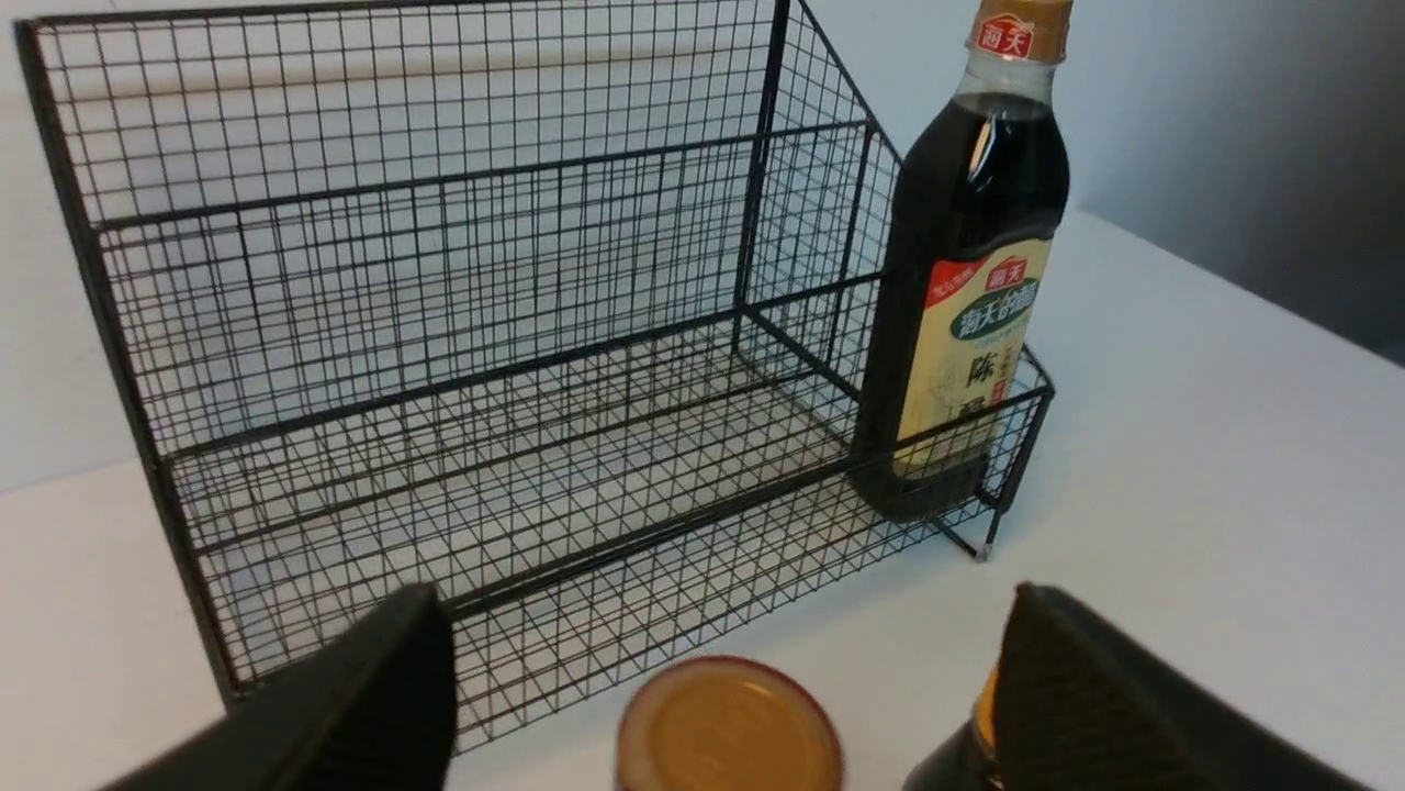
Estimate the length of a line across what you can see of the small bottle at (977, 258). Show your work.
Physical size ≈ 7.0 cm
Edges: (889, 237), (1043, 275)
Size in the image = √((1043 − 889)² + (275 − 237)²) = 159 px
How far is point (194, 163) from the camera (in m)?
0.467
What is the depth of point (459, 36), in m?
0.506
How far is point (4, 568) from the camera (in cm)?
48.2
